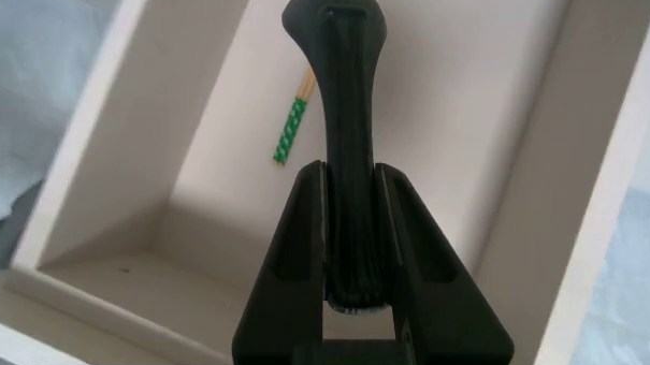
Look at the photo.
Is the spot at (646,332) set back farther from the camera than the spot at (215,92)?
yep
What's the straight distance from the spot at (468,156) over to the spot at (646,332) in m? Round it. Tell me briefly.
The distance is about 0.63 meters.
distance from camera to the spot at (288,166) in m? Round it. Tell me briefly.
Maybe 0.38 meters.
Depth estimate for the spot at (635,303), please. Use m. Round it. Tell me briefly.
Somewhere near 0.67 meters.
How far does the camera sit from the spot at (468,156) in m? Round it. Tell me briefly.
The camera is 0.37 meters from the spot at (468,156).
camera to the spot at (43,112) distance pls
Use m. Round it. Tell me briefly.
About 0.78 meters from the camera.
